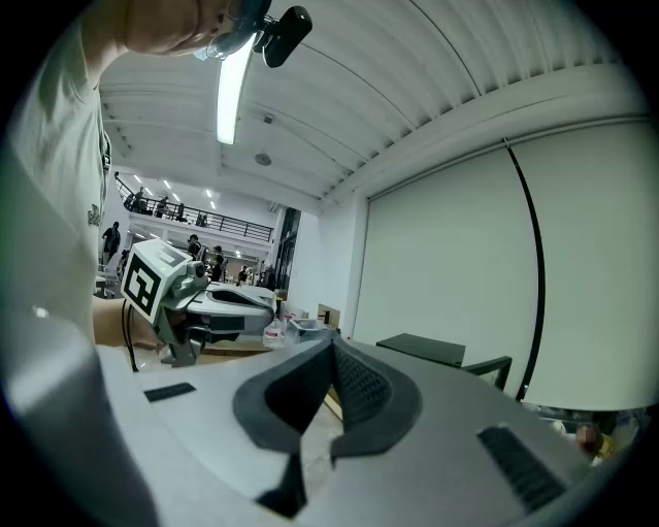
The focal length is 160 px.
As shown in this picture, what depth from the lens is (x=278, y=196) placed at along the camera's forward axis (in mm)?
2724

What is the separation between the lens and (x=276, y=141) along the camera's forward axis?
1690 mm

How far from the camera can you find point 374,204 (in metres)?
2.10

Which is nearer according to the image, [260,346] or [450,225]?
[450,225]

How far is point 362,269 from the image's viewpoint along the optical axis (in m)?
2.06

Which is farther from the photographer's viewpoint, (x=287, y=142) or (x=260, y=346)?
(x=260, y=346)

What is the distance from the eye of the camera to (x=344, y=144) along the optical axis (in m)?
1.68

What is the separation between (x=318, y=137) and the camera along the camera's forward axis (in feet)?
5.29

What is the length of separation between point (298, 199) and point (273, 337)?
8.374ft

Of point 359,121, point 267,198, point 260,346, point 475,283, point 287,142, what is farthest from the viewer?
point 267,198

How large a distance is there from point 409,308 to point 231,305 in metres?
1.55

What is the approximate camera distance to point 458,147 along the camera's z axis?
3.273 ft

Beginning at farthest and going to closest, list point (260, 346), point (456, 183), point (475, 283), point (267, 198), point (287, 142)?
point (267, 198), point (260, 346), point (287, 142), point (456, 183), point (475, 283)

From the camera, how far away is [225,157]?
6.400 ft

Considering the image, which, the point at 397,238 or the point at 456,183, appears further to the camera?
the point at 397,238

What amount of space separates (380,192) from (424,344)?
196.4 cm

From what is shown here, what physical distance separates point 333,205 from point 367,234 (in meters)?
1.03

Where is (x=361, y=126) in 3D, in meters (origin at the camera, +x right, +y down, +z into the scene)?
(0.349, -1.523, 1.385)

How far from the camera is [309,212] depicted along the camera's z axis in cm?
314.4

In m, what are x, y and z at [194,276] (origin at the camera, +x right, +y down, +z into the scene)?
(-0.177, 0.018, 0.168)

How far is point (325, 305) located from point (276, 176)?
7.689 ft

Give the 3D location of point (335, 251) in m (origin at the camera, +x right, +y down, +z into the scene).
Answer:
(0.095, -0.190, 2.391)

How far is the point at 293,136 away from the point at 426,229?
1885 mm
